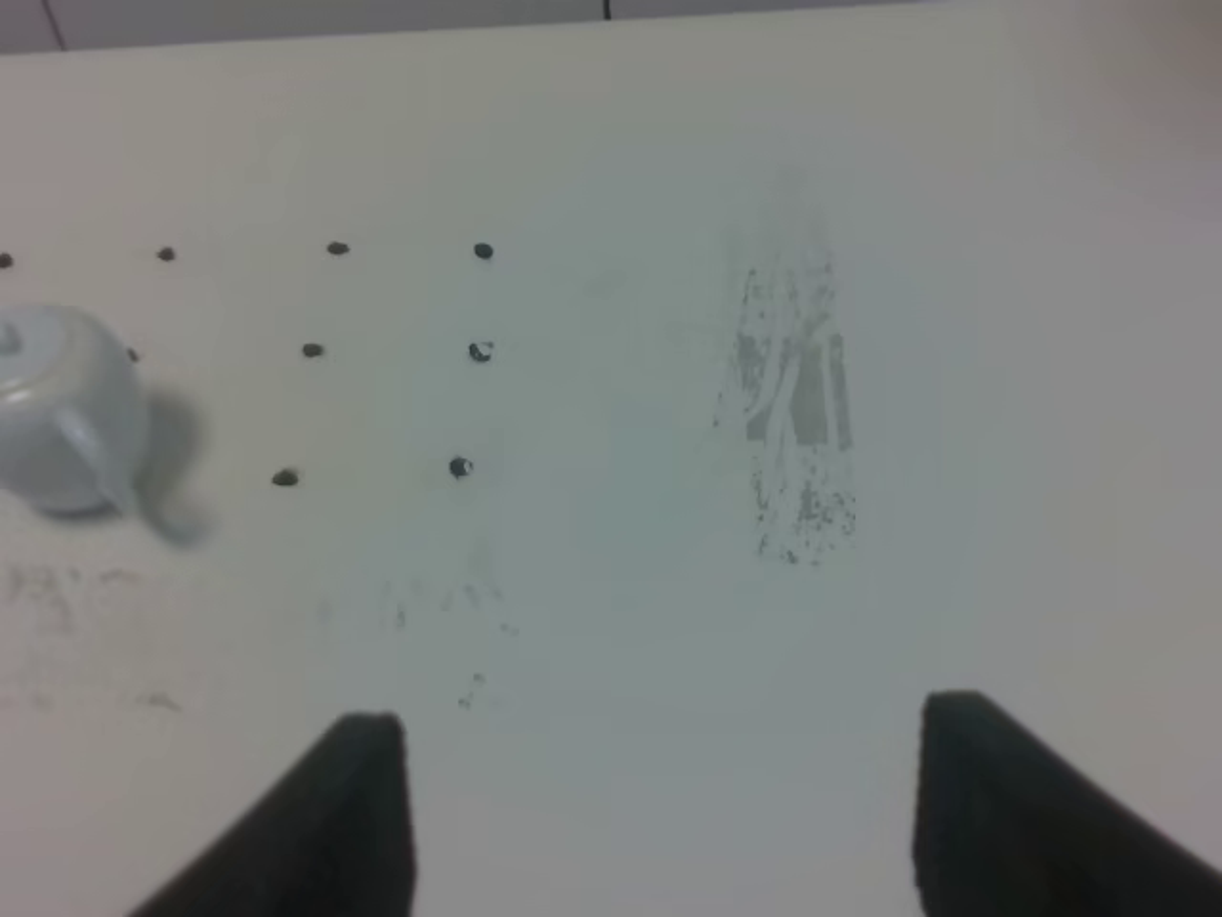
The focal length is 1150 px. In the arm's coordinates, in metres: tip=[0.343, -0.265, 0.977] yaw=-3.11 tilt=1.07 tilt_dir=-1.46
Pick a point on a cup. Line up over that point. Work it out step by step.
Cup: at (73, 409)
Where the gripper would land: below the image
Error right in the image ≈ -0.229 m
Error up in the image ≈ 0.233 m
Image right, in the arm's axes = (cos(yaw), sin(yaw)) = (cos(-3.11), sin(-3.11)) = (-1.000, -0.032)
Image up, in the arm's axes = (-sin(yaw), cos(yaw)) = (0.032, -1.000)
Move = error right × image right + error up × image up = -0.229 × (-1.000, -0.032) + 0.233 × (0.032, -1.000) = (0.236, -0.226) m
New position = tip + move = (0.343, -0.265) + (0.236, -0.226) = (0.579, -0.491) m
Length of the move = √(0.236² + (-0.226)²) = 0.327 m
Lined up before the move (within 0.02 m)? 0.327 ≥ 0.02, so no
